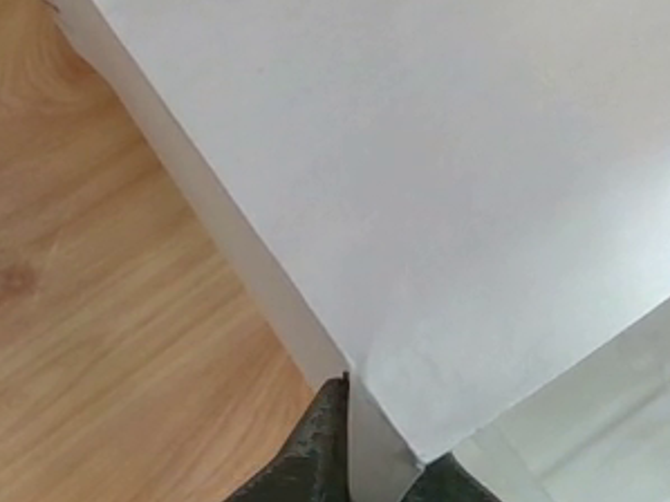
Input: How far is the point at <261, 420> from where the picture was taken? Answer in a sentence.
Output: Looking through the camera, the point at <261, 420> is about 0.373 metres away.
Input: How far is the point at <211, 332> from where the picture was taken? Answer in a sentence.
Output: Looking through the camera, the point at <211, 332> is about 0.363 metres away.
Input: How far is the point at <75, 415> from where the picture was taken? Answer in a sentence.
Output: Looking through the camera, the point at <75, 415> is about 0.355 metres away.
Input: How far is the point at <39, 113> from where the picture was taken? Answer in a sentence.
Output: Looking through the camera, the point at <39, 113> is about 0.338 metres away.
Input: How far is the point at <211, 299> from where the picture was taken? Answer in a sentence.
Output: Looking through the camera, the point at <211, 299> is about 0.361 metres away.
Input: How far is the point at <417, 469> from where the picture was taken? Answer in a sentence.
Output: Looking through the camera, the point at <417, 469> is about 0.102 metres away.
